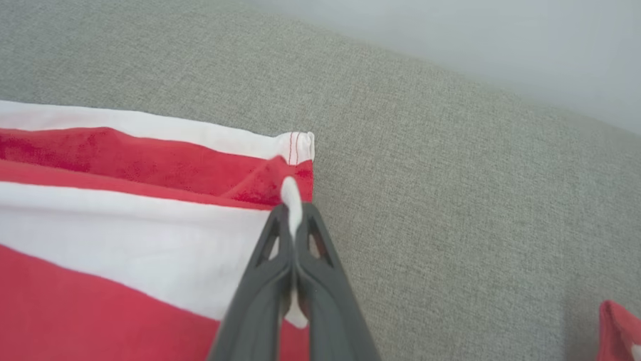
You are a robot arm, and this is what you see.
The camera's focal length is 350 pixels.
### Let me check the distance from the point at (6, 41) to the point at (374, 110). Use millimeters. Just the number.
279

### Compute the depth difference, the point at (576, 41) minus the point at (600, 257). Use millimeters. Just the number.
178

### Does the point at (6, 41) fall at a range of less than 600 millimetres from the camera? Answer yes or no.
Yes

### What's the range from the camera to the point at (374, 110), in millimeters? Just the number.
258

### which one is more distant the point at (236, 239) or the point at (601, 273)
point at (601, 273)

### What's the range from the camera to the point at (439, 289), in millimeters? Just the number.
194

